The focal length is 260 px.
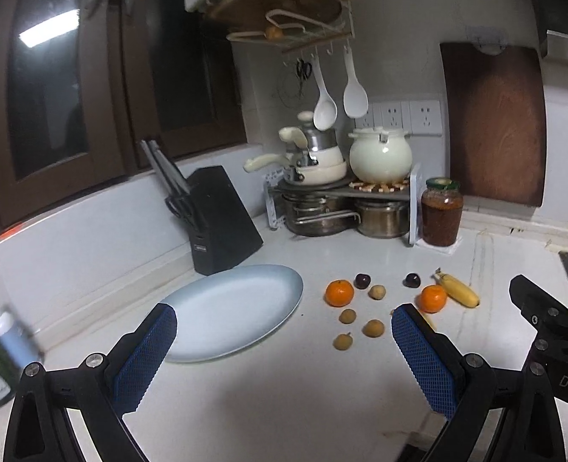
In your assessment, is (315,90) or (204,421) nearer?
(204,421)

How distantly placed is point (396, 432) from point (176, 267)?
1.835 ft

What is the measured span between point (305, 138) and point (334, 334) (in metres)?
0.422

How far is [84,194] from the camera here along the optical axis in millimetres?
438

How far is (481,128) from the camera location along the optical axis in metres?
0.453

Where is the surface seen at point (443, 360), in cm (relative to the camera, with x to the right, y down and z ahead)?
(5.1, 4.1, 6.4)

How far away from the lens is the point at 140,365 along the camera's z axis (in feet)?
0.232

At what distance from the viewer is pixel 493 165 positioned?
464 millimetres

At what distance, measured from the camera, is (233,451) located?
0.207 m

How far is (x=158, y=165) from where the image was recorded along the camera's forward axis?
46.9 centimetres

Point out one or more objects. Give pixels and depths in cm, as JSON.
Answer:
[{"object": "black knife block", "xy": [219, 223], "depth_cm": 55.0}, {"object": "jar", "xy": [441, 214], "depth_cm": 49.1}, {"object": "empty pale blue oval plate", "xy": [236, 312], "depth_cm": 44.4}]

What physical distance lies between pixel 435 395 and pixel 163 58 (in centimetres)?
78.2

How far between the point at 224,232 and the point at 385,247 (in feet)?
1.210

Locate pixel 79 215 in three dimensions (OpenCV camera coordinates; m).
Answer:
(-0.414, -0.031, 0.410)

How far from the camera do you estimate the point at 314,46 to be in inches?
22.63

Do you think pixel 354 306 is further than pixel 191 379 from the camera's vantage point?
Yes

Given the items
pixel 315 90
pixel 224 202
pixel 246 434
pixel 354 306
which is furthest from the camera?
pixel 315 90

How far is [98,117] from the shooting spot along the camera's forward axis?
1.367ft
